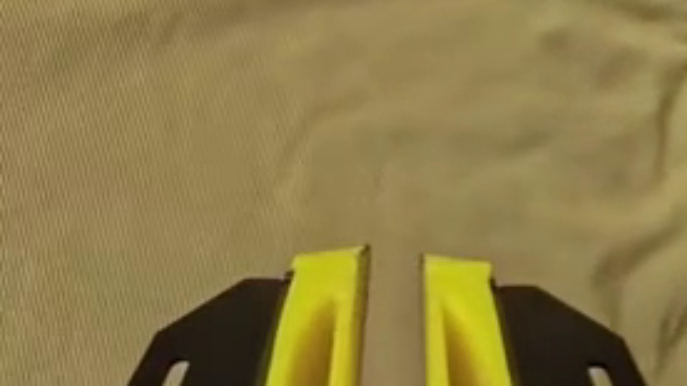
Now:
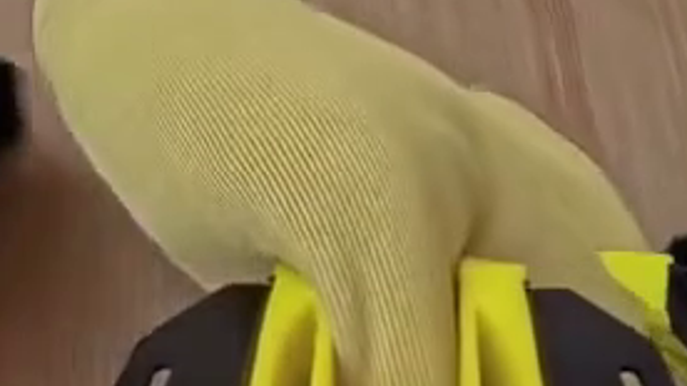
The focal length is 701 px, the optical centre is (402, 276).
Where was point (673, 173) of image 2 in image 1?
out of view
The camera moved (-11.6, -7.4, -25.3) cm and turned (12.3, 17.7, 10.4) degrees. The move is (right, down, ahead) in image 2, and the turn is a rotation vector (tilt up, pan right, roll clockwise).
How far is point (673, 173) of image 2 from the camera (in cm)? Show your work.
Same point in image 1: out of view, so can't triangulate
Estimated depth ≈ 83.8 cm
